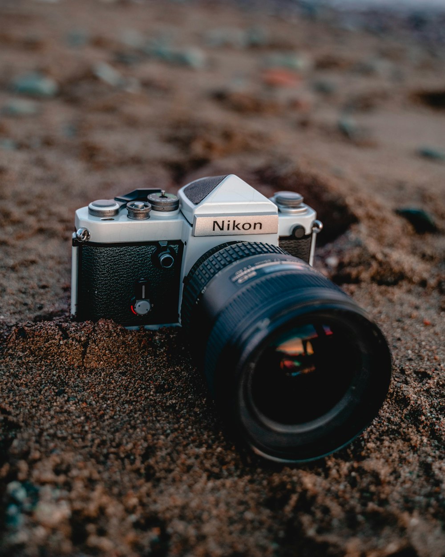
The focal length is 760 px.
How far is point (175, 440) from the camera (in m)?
0.393
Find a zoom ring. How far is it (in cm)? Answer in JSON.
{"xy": [215, 267], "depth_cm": 40.4}
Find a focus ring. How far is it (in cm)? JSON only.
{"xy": [256, 309], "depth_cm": 36.2}
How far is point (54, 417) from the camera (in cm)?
39.4
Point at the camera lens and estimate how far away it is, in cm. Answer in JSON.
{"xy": [285, 351], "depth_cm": 38.2}
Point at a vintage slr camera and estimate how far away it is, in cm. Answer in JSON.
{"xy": [238, 308], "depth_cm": 37.1}
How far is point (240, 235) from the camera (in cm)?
42.5
